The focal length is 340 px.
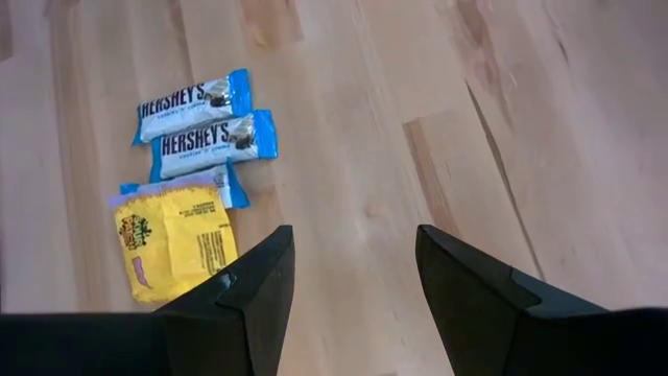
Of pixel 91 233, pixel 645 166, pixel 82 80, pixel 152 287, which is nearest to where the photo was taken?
pixel 645 166

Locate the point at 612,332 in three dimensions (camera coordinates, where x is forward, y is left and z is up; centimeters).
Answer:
(4.3, -3.6, -1.9)

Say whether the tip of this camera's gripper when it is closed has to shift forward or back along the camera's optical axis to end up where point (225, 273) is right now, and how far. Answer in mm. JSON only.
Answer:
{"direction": "back", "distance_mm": 37}

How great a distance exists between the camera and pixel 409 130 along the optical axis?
0.207 meters

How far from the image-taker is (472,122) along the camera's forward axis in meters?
0.199

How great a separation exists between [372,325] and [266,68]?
7.08 inches

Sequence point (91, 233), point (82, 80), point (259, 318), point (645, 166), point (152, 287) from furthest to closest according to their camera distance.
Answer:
point (82, 80) → point (91, 233) → point (152, 287) → point (645, 166) → point (259, 318)

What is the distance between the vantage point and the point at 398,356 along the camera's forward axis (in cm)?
18.8

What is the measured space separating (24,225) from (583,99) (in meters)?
0.393

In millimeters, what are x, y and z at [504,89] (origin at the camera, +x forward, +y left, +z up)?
(198, -101, 57)

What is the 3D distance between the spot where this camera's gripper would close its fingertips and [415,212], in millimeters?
97

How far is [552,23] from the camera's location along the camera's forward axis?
19.8cm

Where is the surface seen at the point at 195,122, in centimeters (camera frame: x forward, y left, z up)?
(22.9, 9.2, 4.3)

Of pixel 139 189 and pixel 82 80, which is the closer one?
pixel 139 189

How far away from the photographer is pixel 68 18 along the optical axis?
11.29 inches

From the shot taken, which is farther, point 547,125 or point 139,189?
point 139,189

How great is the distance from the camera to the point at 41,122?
27.4 centimetres

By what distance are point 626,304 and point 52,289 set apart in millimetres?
359

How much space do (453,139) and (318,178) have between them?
0.084m

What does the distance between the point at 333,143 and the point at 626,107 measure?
16.3 centimetres

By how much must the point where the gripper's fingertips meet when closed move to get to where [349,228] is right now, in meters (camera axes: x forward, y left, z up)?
(0.096, 0.000, -0.007)

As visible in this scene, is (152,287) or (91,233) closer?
(152,287)

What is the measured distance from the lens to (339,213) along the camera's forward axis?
0.682 ft

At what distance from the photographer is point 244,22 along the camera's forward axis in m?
0.246

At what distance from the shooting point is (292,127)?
0.224m

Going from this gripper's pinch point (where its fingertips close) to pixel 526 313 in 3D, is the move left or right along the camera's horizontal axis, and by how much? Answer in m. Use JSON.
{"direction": "right", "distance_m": 0.023}

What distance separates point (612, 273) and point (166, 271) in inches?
9.93
